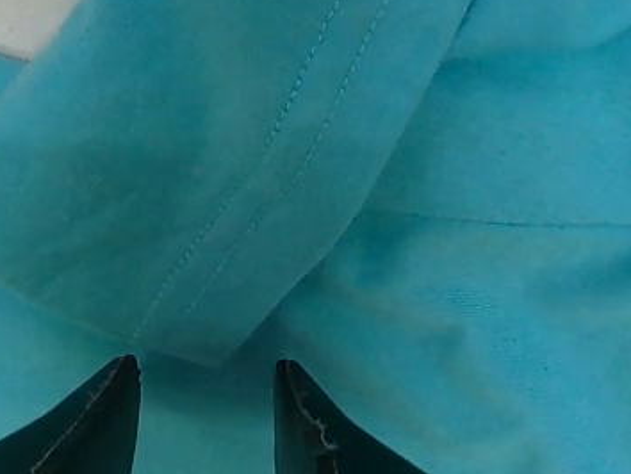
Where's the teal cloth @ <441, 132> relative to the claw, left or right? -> right
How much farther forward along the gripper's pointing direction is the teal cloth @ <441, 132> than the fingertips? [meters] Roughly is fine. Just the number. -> 0.02
